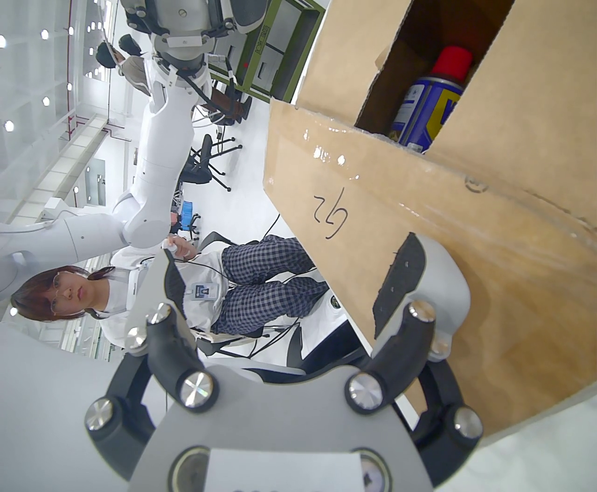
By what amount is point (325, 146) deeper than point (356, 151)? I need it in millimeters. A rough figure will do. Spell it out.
thirty-two millimetres
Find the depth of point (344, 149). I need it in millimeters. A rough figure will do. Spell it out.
one hundred sixty millimetres
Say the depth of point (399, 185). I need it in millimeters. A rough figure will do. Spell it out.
one hundred sixteen millimetres
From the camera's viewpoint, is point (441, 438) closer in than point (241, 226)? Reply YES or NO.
YES
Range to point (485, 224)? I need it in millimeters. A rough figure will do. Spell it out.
eighty millimetres
